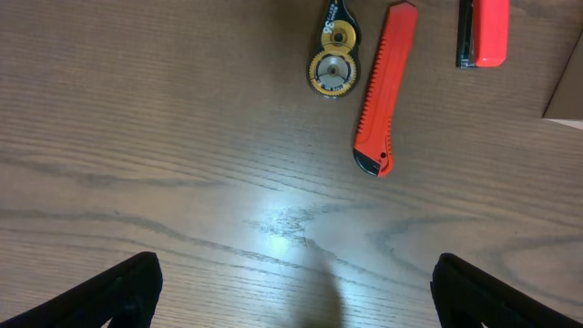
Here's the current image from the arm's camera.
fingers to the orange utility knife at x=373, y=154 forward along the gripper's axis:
17 centimeters
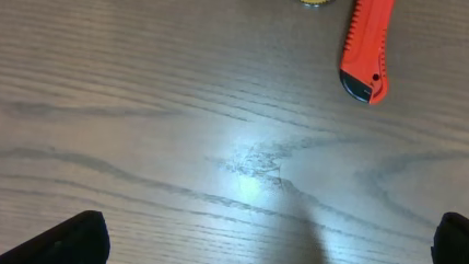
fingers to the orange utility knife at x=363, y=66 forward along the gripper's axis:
17 centimeters
